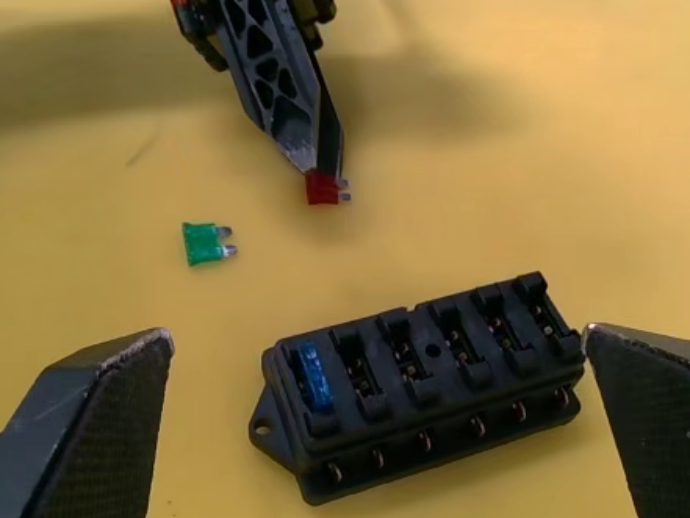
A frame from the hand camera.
what's the real distance point (150, 385) to point (449, 446)
Around 12.2 cm, point to point.
depth check: point (61, 423) vs point (528, 387), which is farther
I think point (528, 387).
Quick one: the blue fuse at (315, 379) or point (63, 428), which is farther out from the camera?
The blue fuse at (315, 379) is the more distant one.
How much more depth does point (241, 263) have than point (150, 385)?
I'd say 14.6 cm.
Point (449, 446) is how far from the camera?
Approximately 19.0 cm.
Give me the depth of point (341, 190).
Approximately 26.6 cm.
